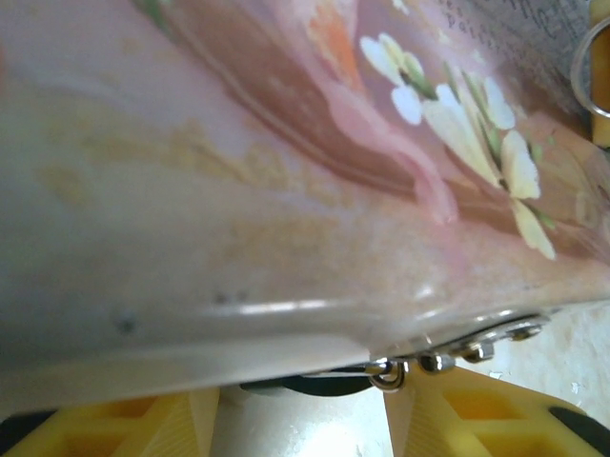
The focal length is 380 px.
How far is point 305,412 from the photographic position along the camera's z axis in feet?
0.380

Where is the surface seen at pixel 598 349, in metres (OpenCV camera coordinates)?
(0.202, 0.080, 0.251)

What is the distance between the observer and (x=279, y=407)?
112mm

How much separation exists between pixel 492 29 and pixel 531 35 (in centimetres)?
1.9

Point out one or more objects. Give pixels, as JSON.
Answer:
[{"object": "silver ring", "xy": [576, 67]}, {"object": "short ball chain", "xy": [448, 358]}]

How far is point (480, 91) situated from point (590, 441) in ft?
0.185

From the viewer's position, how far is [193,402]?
0.073 meters

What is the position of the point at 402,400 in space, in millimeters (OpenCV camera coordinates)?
(22, 36, 79)

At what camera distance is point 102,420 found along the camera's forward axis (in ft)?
0.195

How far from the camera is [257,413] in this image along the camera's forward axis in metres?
0.107

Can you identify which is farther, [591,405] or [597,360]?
[597,360]

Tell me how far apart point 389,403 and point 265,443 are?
0.040 meters

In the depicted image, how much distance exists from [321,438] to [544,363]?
0.158 metres

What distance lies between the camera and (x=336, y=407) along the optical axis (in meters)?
0.123

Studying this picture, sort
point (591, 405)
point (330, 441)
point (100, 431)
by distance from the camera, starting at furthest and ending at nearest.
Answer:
point (591, 405) > point (330, 441) > point (100, 431)

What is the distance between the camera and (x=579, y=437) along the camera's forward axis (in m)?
0.056

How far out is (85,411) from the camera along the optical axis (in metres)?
0.062

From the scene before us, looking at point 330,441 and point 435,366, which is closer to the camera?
point 435,366
